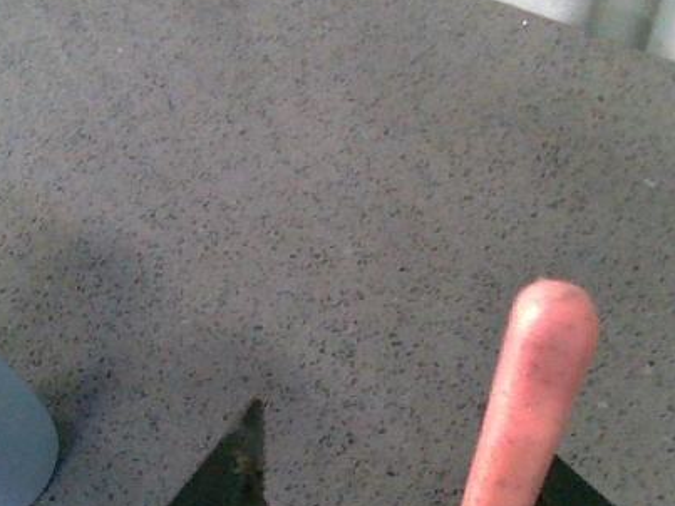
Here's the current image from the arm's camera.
Input: 100 mm — is the chopstick at (513, 463) closer than that to the camera?
Output: yes
Input: How far is it from the spot at (210, 46) over to the chopstick at (513, 463)?
Output: Just about 374 mm.
Input: From where this photo was taken, how far away is the spot at (191, 15)?
Output: Depth: 419 mm.
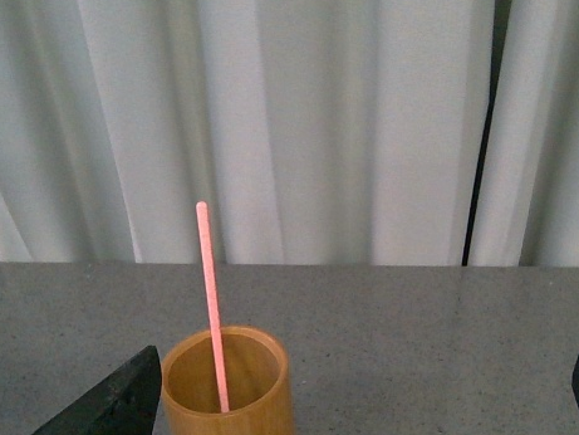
Input: 350 mm — is the spot at (286, 192) closer than that to the camera?
Output: no
Input: How far is it from the spot at (47, 356) over to the spot at (78, 301)?
Output: Just about 97 mm.
Input: From where this photo was taken, how far away is the spot at (78, 301)?
Output: Depth: 614 mm.
